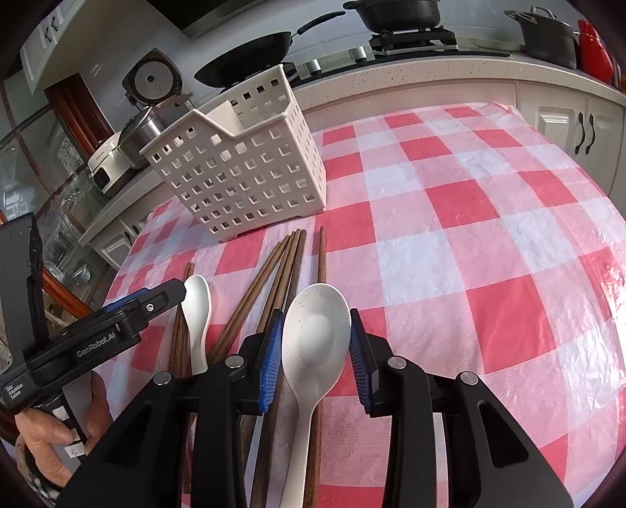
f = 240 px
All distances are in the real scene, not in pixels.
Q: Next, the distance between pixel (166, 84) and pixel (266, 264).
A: 102.2 centimetres.
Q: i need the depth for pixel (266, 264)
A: 21.4 centimetres.
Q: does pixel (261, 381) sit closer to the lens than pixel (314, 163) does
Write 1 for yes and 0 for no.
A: 1
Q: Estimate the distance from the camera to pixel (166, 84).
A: 65.7 centimetres.
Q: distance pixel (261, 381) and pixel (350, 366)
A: 7.8 centimetres.
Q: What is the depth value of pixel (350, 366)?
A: 13.5 centimetres.
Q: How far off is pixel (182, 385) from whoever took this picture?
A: 6.6 centimetres.
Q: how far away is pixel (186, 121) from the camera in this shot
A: 15.8 centimetres.
